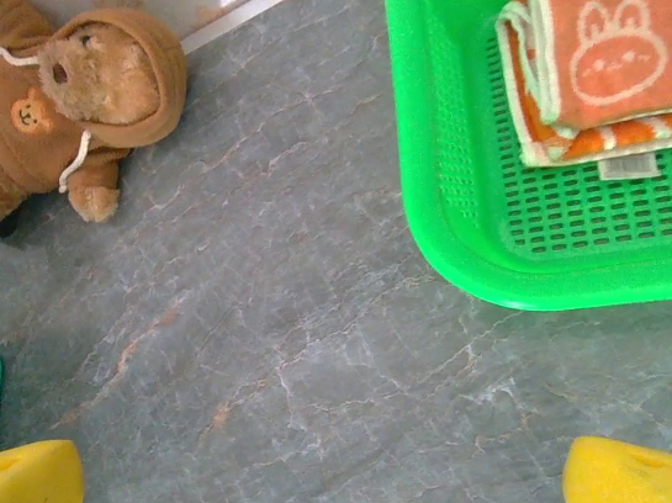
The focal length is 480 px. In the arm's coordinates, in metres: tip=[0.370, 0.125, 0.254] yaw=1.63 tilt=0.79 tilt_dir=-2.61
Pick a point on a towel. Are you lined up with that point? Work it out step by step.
Towel: pixel (615, 56)
Spot straight below the gripper: (478, 414)
Offset right in the image ~ 0.096 m
Offset up in the image ~ 0.202 m
Image right, in the arm's axes = (cos(yaw), sin(yaw)) = (cos(1.63), sin(1.63)) = (-0.059, 0.998)
Image up, in the arm's axes = (-sin(yaw), cos(yaw)) = (-0.998, -0.059)
Move = offset right * image right + offset up * image up = 0.096 * (-0.059, 0.998) + 0.202 * (-0.998, -0.059) = (-0.207, 0.084) m
Target = tip + move = (0.370, 0.125) + (-0.207, 0.084) = (0.163, 0.209) m
Distance to move = sqrt((-0.207)**2 + 0.084**2) = 0.223 m
Lined up (within 0.02 m)? 0.223 >= 0.02, so no
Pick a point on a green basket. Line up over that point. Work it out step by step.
Green basket: pixel (528, 238)
Spot straight below the gripper: (478, 414)
Offset right in the image ~ 0.039 m
Offset up in the image ~ 0.109 m
Image right, in the arm's axes = (cos(yaw), sin(yaw)) = (cos(1.63), sin(1.63)) = (-0.059, 0.998)
Image up, in the arm's axes = (-sin(yaw), cos(yaw)) = (-0.998, -0.059)
Move = offset right * image right + offset up * image up = 0.039 * (-0.059, 0.998) + 0.109 * (-0.998, -0.059) = (-0.111, 0.032) m
Target = tip + move = (0.370, 0.125) + (-0.111, 0.032) = (0.259, 0.157) m
Distance to move = sqrt((-0.111)**2 + 0.032**2) = 0.116 m
Lined up to begin with (within 0.02 m)? 0.116 >= 0.02, so no
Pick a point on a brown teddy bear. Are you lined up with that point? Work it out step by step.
Brown teddy bear: pixel (73, 96)
Spot straight below the gripper: (478, 414)
Offset right in the image ~ -0.280 m
Offset up in the image ~ 0.245 m
Image right, in the arm's axes = (cos(yaw), sin(yaw)) = (cos(1.63), sin(1.63)) = (-0.059, 0.998)
Image up, in the arm's axes = (-sin(yaw), cos(yaw)) = (-0.998, -0.059)
Move = offset right * image right + offset up * image up = -0.280 * (-0.059, 0.998) + 0.245 * (-0.998, -0.059) = (-0.228, -0.294) m
Target = tip + move = (0.370, 0.125) + (-0.228, -0.294) = (0.142, -0.169) m
Distance to move = sqrt((-0.228)**2 + (-0.294)**2) = 0.372 m
Lined up (within 0.02 m)? 0.372 >= 0.02, so no
